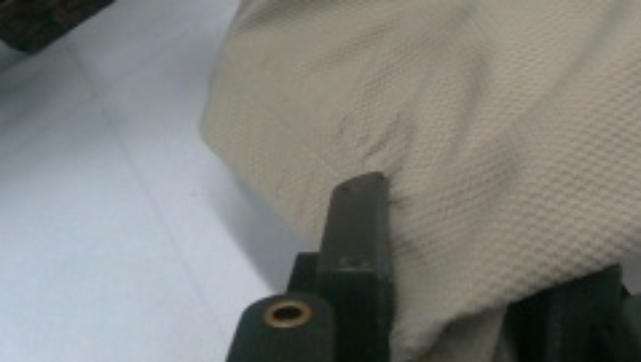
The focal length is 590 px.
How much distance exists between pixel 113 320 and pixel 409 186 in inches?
6.29

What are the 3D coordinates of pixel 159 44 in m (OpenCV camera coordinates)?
(-0.080, -0.069, 0.307)

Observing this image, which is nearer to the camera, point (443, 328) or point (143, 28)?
point (443, 328)

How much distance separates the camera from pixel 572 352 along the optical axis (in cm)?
7.4

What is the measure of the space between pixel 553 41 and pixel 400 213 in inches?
1.48

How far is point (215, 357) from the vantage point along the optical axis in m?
0.19

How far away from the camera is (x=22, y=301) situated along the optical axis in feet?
0.78

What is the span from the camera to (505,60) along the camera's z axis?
0.09 m

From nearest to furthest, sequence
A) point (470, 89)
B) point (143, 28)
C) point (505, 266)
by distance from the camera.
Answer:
point (505, 266), point (470, 89), point (143, 28)

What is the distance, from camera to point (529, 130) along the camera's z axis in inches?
3.22

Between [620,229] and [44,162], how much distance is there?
27.1cm

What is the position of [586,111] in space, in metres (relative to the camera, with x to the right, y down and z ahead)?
(0.037, -0.010, 0.079)

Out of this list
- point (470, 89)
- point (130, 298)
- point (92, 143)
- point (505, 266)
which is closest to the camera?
point (505, 266)

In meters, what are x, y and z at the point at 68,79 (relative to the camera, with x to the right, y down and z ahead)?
(-0.129, -0.053, 0.318)

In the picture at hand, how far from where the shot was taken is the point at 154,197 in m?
0.24

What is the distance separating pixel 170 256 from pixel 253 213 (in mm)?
35

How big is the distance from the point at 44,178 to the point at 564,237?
0.849ft

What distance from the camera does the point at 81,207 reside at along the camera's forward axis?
25.7 cm

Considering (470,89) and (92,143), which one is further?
(92,143)

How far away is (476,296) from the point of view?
71 mm

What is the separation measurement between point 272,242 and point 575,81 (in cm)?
14.2

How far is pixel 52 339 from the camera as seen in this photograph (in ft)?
0.73

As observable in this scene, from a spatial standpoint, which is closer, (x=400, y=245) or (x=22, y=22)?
(x=400, y=245)
